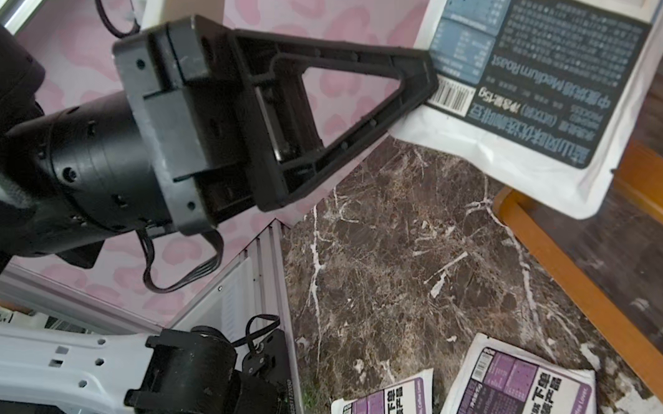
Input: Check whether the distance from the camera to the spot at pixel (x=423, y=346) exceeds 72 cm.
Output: No
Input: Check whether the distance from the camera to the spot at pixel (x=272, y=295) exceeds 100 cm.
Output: No
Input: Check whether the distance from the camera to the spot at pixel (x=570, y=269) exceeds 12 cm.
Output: Yes
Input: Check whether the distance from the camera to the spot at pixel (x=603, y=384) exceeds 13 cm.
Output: Yes
